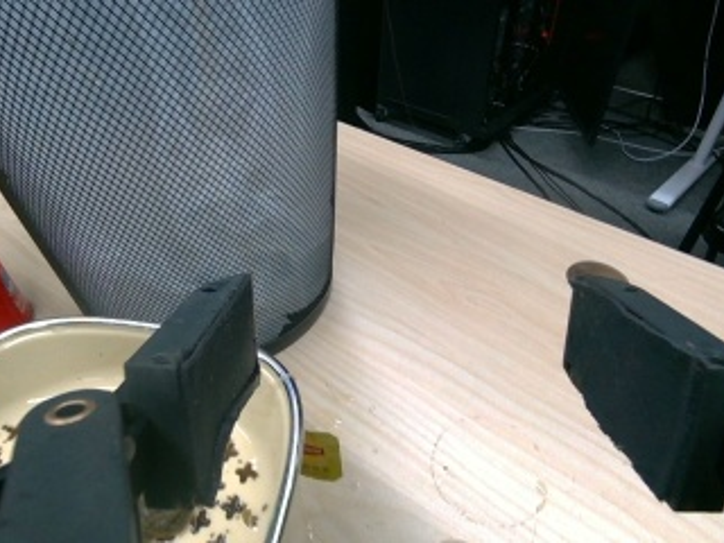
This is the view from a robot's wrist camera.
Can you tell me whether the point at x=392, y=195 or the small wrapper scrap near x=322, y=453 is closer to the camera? the small wrapper scrap near x=322, y=453
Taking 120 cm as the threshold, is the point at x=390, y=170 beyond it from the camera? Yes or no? no
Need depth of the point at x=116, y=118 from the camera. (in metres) 0.218 m
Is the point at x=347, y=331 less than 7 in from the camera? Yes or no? no
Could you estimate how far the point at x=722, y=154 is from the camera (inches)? 67.6 in
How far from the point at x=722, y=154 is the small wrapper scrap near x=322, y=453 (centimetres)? 205.3 cm
